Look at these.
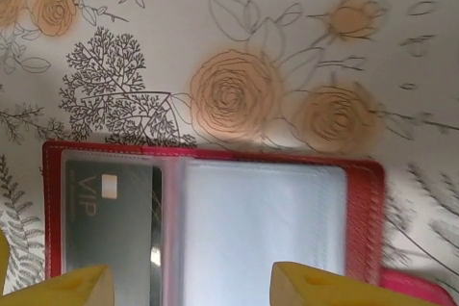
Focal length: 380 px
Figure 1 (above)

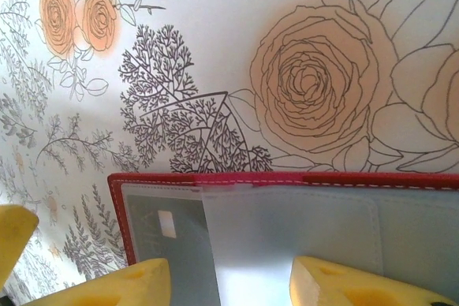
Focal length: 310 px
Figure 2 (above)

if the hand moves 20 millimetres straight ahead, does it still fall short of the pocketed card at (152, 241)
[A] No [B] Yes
B

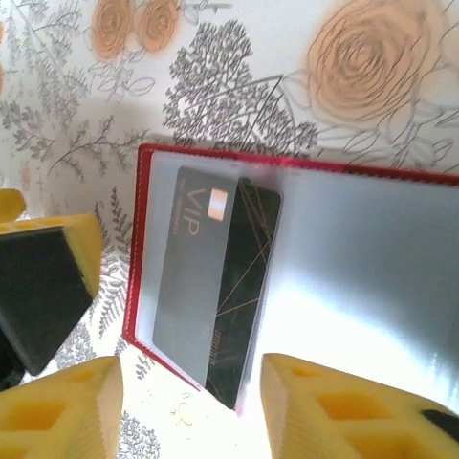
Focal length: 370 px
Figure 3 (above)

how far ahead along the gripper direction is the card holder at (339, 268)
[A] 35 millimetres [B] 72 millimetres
A

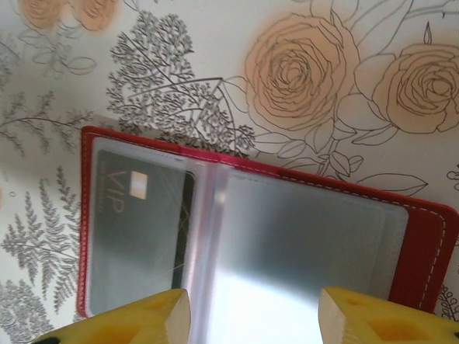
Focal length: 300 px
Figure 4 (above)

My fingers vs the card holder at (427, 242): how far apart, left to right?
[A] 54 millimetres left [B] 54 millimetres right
B

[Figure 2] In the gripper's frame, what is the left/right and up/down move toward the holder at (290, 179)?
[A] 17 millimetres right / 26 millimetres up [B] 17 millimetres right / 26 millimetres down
A

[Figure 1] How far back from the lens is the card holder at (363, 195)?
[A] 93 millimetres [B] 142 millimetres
B

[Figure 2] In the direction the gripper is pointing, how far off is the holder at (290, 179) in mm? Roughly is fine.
10 millimetres

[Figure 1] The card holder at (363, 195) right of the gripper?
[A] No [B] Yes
B

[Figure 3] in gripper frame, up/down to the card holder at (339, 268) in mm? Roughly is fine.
9 millimetres up

